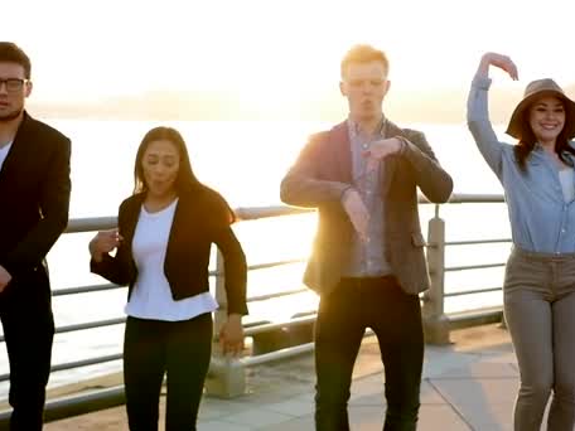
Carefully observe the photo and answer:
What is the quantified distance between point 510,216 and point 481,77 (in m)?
0.57

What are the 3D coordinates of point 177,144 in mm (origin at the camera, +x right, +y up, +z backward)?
(-405, 262, -3993)

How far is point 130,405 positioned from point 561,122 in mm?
2001

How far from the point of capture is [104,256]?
3.99 meters

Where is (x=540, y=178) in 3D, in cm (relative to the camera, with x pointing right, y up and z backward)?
(99, 15, -427)

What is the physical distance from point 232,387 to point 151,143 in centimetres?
274

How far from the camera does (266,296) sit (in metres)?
6.86

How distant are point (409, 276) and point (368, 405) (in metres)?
2.36

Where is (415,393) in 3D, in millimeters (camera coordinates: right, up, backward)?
(479, -668, -4078)

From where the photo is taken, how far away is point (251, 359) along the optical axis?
6.60m

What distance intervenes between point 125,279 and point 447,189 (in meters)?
1.23

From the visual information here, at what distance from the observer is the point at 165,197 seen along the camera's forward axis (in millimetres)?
4059

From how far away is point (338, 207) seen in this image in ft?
13.2

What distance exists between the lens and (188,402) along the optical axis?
3.93 m

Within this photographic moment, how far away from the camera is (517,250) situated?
4.31 metres

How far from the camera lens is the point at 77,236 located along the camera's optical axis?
3439cm

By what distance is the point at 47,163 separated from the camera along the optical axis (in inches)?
156

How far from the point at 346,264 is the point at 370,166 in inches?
14.7
